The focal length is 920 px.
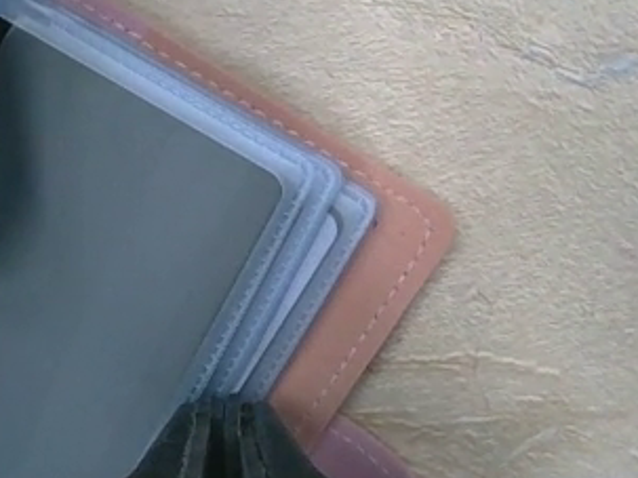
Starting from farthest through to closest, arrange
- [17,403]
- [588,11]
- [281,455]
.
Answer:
[17,403] → [588,11] → [281,455]

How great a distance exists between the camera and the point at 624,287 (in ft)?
0.477

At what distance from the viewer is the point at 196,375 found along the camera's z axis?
152 millimetres

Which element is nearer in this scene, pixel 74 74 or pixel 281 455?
pixel 281 455

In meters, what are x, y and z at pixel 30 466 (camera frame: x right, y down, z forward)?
(-0.052, 0.041, 0.160)

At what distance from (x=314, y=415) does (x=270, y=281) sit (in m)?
0.028

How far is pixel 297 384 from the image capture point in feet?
0.520

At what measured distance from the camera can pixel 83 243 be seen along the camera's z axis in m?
0.148

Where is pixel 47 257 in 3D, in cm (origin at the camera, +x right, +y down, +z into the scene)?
(-4.6, 0.3, 15.0)

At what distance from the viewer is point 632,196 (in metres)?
0.141

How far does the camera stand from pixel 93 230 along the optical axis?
5.81 inches

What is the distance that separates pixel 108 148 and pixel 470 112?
57 mm

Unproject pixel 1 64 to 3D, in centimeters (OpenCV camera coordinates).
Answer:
(-5.2, -2.9, 14.4)

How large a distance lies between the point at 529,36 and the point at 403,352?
54 mm

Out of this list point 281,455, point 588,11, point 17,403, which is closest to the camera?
point 281,455

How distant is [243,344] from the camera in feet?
0.493

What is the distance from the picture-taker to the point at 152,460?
4.25 inches

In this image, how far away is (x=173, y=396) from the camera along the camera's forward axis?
15.3cm

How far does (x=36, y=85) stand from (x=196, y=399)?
5.8cm

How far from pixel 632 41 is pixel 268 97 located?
55mm

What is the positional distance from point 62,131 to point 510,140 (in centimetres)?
7.1

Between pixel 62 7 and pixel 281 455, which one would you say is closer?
pixel 281 455
